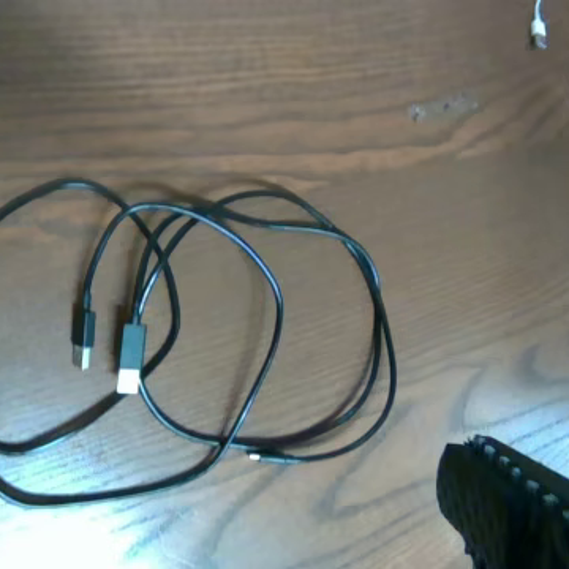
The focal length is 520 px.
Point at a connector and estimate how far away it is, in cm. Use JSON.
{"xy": [133, 334], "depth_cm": 29.6}
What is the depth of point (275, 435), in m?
0.351
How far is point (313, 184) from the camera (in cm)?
37.7
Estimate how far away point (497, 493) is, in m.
0.080
